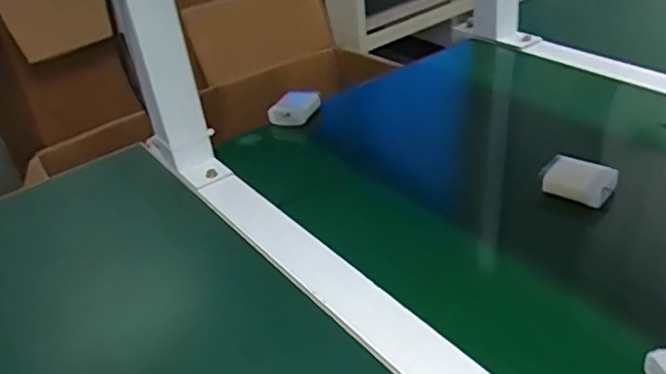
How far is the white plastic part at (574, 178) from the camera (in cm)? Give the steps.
Opposite edges: (541, 168), (613, 191)
Actual size ≈ 6.2 cm
Size in pixels = √((613 − 541)² + (191 − 168)²) = 76 px
Focal length ≈ 620 px
Distance = focal length × actual size ÷ size in pixels = 620 × 6.2 ÷ 76 = 50.6 cm
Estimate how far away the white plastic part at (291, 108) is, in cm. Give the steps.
Opposite edges: (268, 109), (318, 109)
Actual size ≈ 5.4 cm
Size in pixels = 318 − 268 = 50 px
Distance = focal length × actual size ÷ size in pixels = 620 × 5.4 ÷ 50 = 67.0 cm
